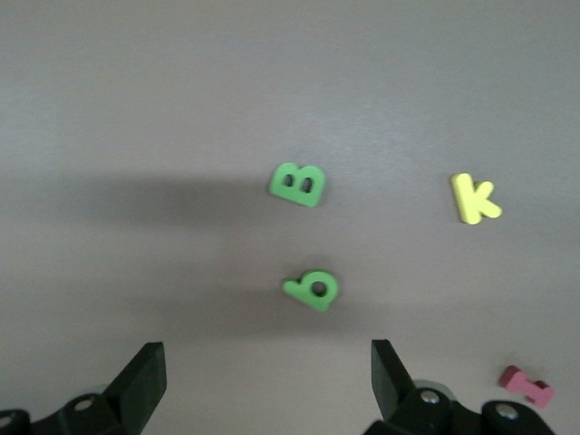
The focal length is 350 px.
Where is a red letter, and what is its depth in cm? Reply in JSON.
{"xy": [526, 387], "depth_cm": 23.6}
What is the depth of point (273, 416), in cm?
24.5
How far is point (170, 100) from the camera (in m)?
0.216
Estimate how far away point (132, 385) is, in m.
0.118
